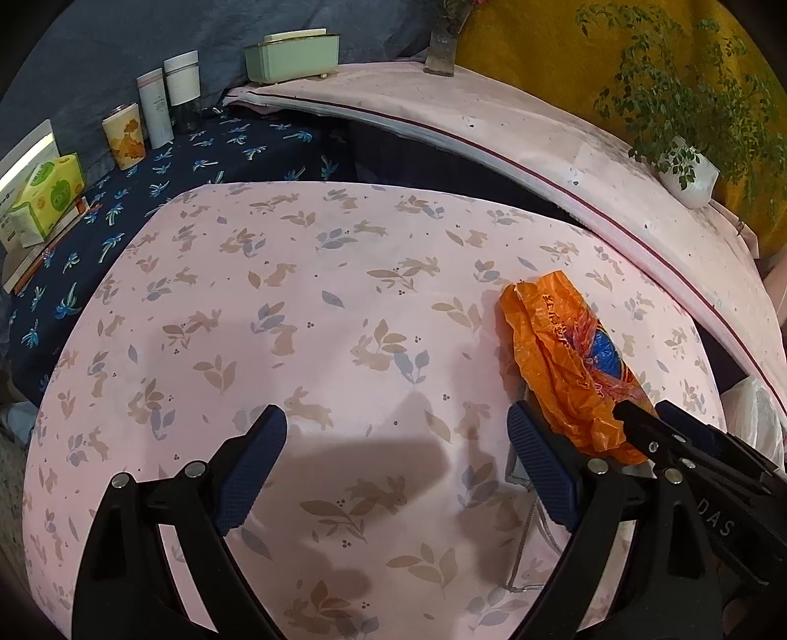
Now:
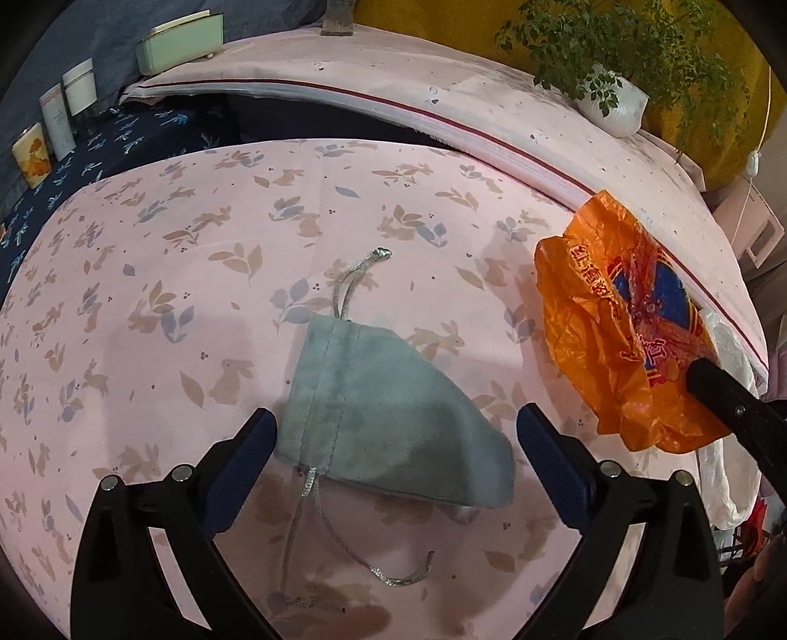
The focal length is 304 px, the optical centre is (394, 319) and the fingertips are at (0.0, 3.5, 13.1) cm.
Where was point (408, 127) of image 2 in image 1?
[552, 202]
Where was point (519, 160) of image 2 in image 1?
[635, 246]
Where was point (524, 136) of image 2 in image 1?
[640, 225]
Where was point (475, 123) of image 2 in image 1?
[605, 209]
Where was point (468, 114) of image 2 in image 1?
[600, 200]
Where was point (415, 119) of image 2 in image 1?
[559, 197]
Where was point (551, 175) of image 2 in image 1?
[655, 260]
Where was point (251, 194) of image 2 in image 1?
[449, 248]
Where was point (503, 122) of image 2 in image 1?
[624, 209]
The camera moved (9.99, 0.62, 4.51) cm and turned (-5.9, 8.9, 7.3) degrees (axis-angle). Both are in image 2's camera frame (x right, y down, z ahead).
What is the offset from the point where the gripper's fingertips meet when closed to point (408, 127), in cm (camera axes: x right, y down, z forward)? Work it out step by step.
Match in image 1: (552, 202)
Lens distortion: too large to triangulate
Estimated depth ≈ 25.6 cm
Right of the camera ≈ 1.4 cm
Down from the camera ≈ -19.0 cm
Offset = (right, down, depth) − fingertips = (1.4, -19.0, 25.6) − (0.0, 3.5, 13.1) = (1.4, -22.5, 12.5) cm
Between the fingers? no
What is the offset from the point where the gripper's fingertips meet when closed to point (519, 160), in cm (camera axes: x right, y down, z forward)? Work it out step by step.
Match in image 1: (635, 246)
Lens distortion: too large to triangulate
Estimated depth ≈ 23.7 cm
Right of the camera ≈ 11.7 cm
Down from the camera ≈ -14.8 cm
Offset = (right, down, depth) − fingertips = (11.7, -14.8, 23.7) − (0.0, 3.5, 13.1) = (11.7, -18.3, 10.6) cm
Between the fingers? no
